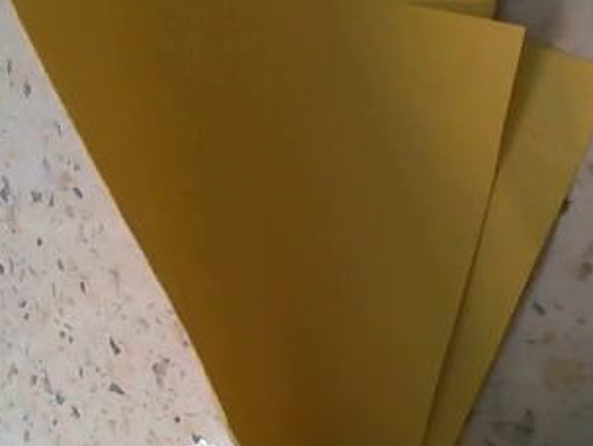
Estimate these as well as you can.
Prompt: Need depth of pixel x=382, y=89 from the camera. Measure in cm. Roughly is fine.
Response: Approximately 9 centimeters.

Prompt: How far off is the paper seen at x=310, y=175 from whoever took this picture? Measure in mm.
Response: Approximately 92 millimeters.

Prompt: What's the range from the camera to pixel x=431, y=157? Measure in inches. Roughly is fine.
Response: Approximately 3 inches.

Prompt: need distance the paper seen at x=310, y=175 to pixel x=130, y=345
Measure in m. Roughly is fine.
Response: Approximately 0.05 meters.

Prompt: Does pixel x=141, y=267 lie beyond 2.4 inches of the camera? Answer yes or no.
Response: Yes.

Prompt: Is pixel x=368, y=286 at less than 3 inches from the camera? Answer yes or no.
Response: No.

